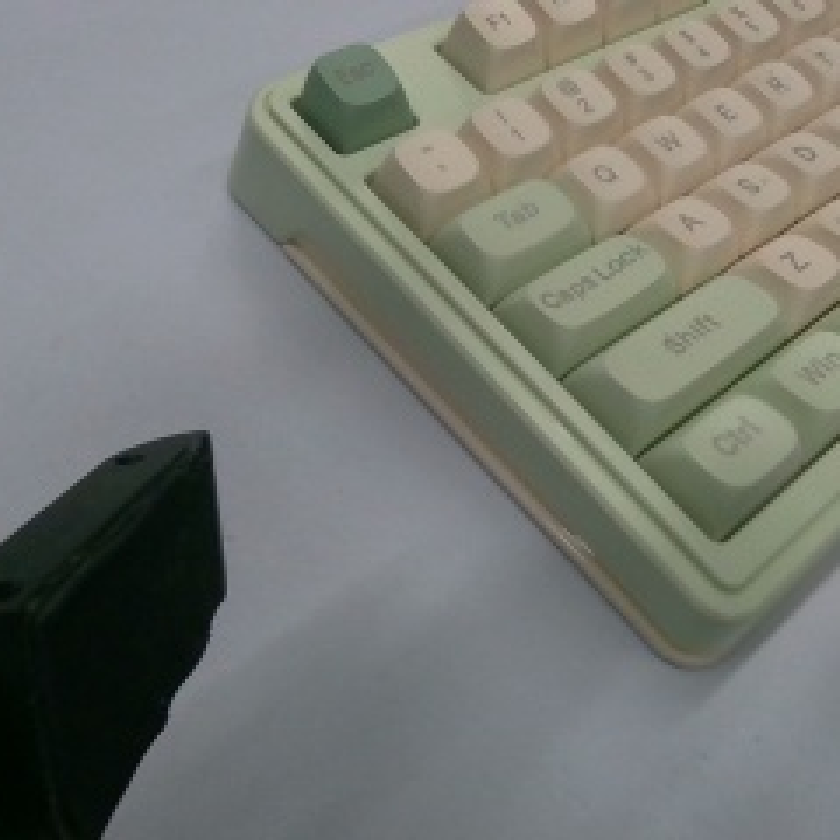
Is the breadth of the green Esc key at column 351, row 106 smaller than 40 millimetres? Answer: yes
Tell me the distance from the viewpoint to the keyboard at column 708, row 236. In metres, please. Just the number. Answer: 0.144
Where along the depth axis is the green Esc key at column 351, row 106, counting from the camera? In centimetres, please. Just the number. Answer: 14.8
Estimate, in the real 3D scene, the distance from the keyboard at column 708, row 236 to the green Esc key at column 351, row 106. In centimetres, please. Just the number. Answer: 7.4
